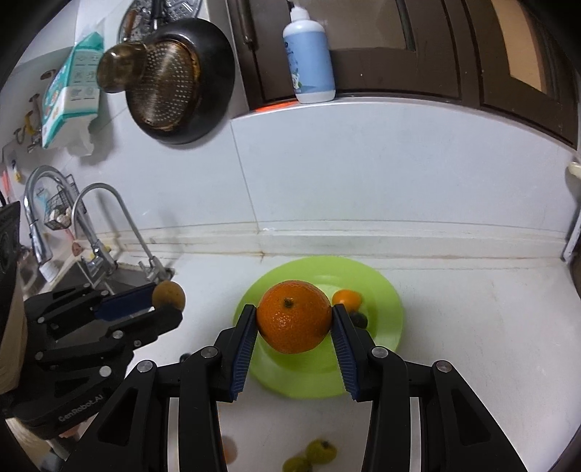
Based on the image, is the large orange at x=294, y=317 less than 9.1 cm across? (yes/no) Yes.
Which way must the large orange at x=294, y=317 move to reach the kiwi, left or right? left
